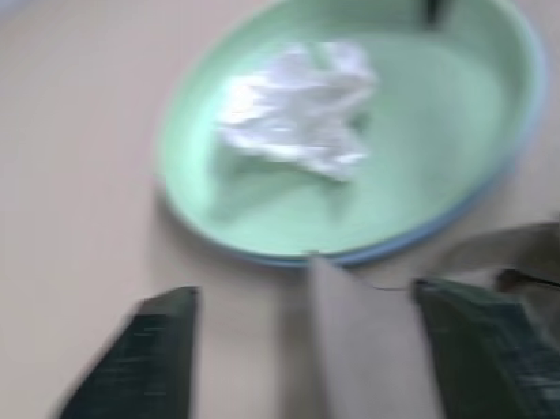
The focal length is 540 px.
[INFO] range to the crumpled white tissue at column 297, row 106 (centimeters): 28.5
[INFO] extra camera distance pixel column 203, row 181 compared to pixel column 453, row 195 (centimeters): 6.5
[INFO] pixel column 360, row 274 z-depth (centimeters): 23.2
